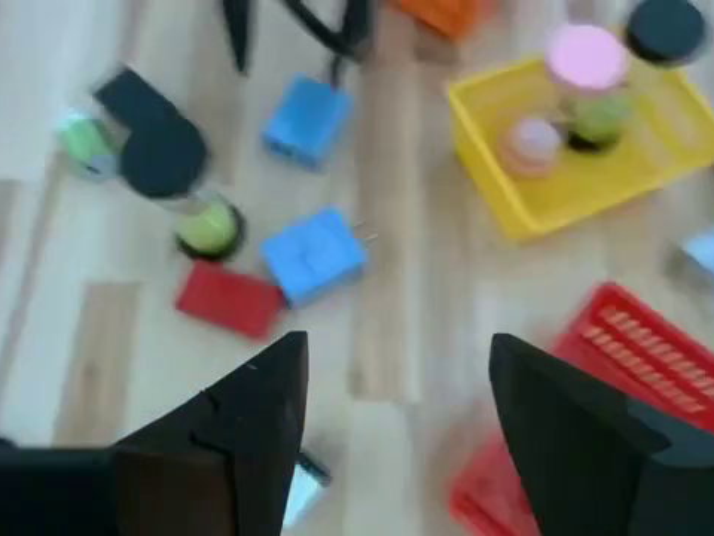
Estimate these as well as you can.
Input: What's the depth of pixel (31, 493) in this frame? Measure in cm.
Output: 3.6 cm
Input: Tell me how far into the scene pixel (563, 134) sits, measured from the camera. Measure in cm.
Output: 33.3 cm
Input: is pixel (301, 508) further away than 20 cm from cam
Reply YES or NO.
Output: YES
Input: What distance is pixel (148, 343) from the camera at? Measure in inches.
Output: 12.0 in
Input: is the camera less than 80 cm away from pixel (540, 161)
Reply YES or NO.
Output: YES
